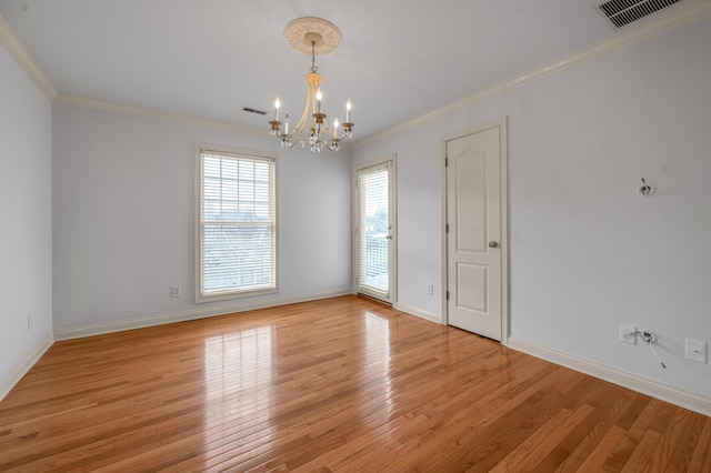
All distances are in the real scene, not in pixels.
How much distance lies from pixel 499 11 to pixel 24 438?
3.90m

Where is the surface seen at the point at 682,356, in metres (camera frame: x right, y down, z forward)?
(2.21, 0.82, 2.20)

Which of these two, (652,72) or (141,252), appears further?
(141,252)

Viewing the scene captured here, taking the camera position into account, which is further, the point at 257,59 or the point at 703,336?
the point at 257,59

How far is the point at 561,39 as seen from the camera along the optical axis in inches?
97.7

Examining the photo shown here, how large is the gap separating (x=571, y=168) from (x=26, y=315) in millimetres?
4798

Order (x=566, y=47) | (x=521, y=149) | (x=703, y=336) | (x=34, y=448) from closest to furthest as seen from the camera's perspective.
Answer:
1. (x=34, y=448)
2. (x=703, y=336)
3. (x=566, y=47)
4. (x=521, y=149)

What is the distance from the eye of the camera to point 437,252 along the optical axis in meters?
4.01

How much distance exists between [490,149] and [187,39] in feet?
9.51

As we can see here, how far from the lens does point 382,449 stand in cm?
175

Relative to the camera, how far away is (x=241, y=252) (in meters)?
4.61

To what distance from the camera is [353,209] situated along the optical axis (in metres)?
5.51

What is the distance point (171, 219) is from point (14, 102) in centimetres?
177

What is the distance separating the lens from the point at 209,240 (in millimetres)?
4340

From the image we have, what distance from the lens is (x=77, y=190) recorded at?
3533 mm

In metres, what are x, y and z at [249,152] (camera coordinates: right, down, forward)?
(-1.50, -1.19, 4.59)

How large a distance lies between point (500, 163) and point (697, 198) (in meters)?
1.47

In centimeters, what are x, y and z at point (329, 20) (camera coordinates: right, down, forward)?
(-18, -149, 224)

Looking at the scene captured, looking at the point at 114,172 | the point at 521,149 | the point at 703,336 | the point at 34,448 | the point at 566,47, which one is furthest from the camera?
the point at 114,172

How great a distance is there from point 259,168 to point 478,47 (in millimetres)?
3231

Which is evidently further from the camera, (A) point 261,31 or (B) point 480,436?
(A) point 261,31

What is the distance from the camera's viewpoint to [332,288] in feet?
17.8

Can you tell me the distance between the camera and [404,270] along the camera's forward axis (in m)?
4.53
